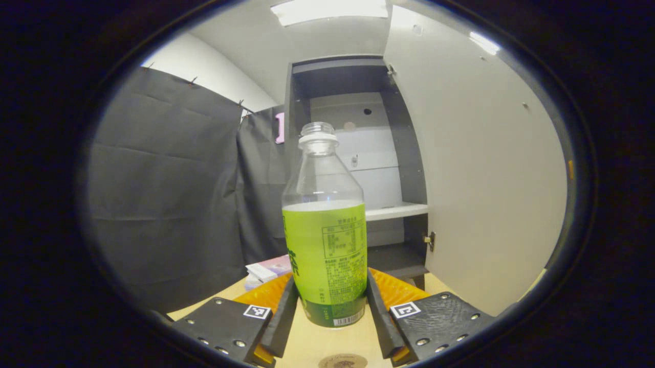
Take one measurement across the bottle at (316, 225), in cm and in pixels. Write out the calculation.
Physical size ≈ 4.8 cm
Edge pixels: (285, 230), (365, 219)
Apparent size = sqrt((365 - 285)^2 + (230 - 219)^2) = 81 px
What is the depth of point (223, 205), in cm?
42.6
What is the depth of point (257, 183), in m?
0.471
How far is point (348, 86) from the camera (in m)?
0.293
